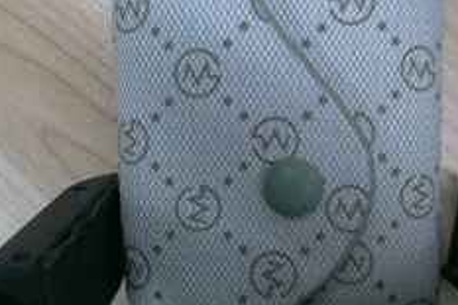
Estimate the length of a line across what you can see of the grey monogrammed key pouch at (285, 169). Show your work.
True span: about 6.0 cm
Edges: (120, 169), (437, 169)
Apparent span = 437 - 120 = 317 px
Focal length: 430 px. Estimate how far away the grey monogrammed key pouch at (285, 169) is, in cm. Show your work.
Depth = focal length * true span / apparent span = 430 * 6.0 / 317 = 8.1 cm
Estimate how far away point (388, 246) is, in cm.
8.1
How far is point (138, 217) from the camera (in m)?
0.080
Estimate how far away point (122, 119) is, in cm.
8.0
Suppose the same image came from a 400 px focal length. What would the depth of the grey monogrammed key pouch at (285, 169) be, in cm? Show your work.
Depth = focal length * true span / apparent span = 400 * 6.0 / 317 = 7.6 cm
